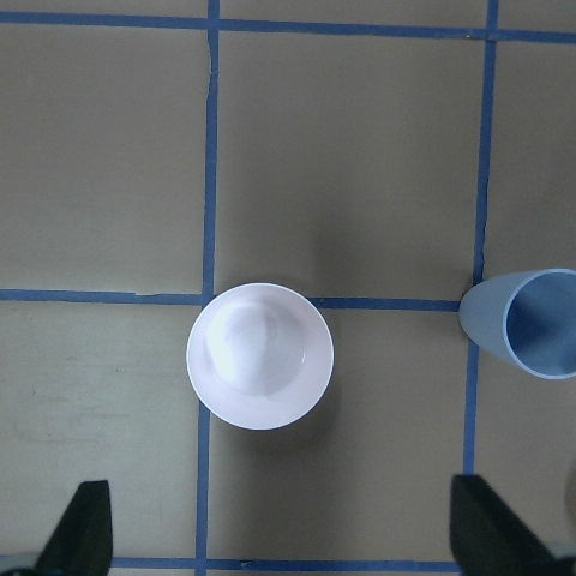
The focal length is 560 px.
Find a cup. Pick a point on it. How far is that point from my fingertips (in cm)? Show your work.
Where the fingertips would meet: at (276, 489), depth ≈ 16.0 cm
Cup: at (522, 317), depth ≈ 48.3 cm
Ahead = object depth - fingertip depth = 48.3 - 16.0 = 32.3 cm
Right of the fingertips ≈ 23.9 cm
Down from the fingertips ≈ -3.4 cm
Straight-line distance = √(ahead² + right² + down²) = √(32.3² + 23.9² + (-3.4)²) = 40.3 cm
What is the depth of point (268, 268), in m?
0.49
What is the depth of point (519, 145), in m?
0.49
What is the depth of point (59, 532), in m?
0.12
